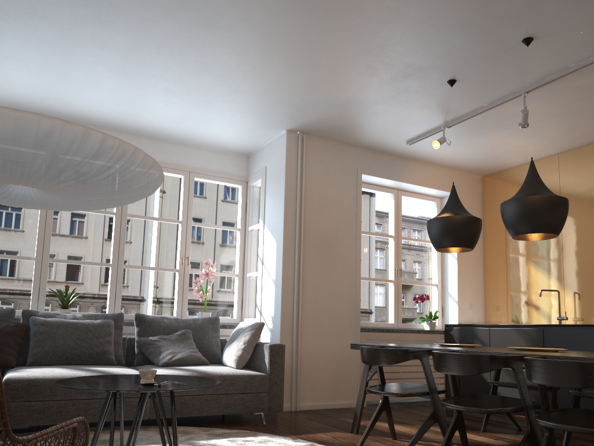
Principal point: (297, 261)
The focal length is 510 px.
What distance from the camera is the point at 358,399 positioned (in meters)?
3.95

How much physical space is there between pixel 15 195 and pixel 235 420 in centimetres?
249

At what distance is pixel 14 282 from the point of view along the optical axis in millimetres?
53742

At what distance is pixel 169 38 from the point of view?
363 cm

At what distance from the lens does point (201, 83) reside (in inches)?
169

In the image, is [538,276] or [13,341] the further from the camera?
[538,276]

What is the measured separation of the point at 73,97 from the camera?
15.2 ft

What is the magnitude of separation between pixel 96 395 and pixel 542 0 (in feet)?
12.7

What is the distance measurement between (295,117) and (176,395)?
109 inches

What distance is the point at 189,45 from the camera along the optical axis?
3.72 m

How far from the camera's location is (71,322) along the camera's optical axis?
14.0 feet

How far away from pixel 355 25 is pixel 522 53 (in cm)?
127

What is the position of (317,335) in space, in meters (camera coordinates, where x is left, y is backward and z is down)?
(-0.20, -5.16, 0.74)

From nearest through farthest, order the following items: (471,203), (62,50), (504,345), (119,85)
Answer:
(62,50), (119,85), (504,345), (471,203)

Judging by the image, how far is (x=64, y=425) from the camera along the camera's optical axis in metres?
1.66

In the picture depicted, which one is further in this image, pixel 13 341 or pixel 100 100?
pixel 100 100

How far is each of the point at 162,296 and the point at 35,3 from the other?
5253 centimetres

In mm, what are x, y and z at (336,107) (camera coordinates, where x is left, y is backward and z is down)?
(-357, -4671, -1405)

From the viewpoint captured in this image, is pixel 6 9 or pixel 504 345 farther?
pixel 504 345

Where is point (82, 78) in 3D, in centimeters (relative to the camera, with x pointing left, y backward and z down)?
(179, -426, -152)

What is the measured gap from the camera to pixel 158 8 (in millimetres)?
3294

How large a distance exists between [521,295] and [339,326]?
7.41 ft

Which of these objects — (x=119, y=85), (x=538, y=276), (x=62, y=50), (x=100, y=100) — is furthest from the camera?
(x=538, y=276)
